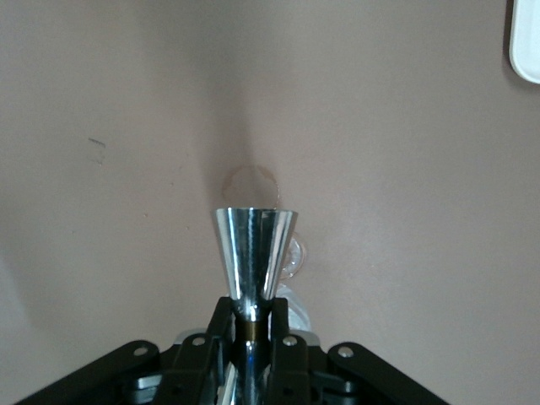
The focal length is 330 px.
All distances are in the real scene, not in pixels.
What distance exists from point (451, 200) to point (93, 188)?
15.81 inches

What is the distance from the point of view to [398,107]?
0.322 meters

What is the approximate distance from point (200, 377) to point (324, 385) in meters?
0.042

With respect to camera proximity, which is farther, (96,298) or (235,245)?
(96,298)

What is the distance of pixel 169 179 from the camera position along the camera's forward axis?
36.8cm

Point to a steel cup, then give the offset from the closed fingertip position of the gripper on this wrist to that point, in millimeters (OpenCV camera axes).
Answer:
[253,253], offset (2, -42, -25)

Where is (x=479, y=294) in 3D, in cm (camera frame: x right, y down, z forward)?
(23.9, 10.3, 37.4)

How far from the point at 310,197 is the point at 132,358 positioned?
0.273 m

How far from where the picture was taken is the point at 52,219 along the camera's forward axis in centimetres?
39.7

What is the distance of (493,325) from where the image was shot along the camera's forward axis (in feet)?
1.261

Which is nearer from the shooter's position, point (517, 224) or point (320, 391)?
point (320, 391)

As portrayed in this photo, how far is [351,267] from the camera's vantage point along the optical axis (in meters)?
0.380

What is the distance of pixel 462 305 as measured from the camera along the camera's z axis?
14.98 inches

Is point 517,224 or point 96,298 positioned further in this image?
point 96,298

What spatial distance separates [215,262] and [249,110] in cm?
18.2

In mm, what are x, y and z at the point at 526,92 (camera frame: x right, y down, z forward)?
(240, -108, 308)

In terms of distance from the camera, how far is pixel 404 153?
0.335m

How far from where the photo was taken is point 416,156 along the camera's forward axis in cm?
33.5
